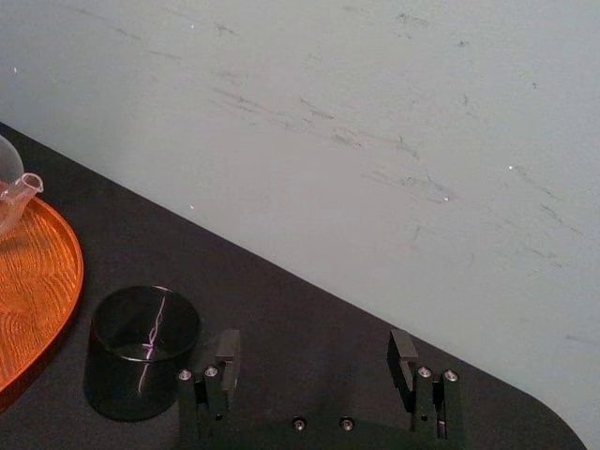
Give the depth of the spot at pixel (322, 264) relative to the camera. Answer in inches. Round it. 17 inches
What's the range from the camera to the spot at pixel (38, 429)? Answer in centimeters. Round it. 21 centimeters
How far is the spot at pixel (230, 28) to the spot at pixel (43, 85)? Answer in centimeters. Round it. 28 centimeters
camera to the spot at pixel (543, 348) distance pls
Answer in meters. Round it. 0.39 meters
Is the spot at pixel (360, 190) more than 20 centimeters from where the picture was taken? yes
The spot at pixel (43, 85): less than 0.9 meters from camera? yes
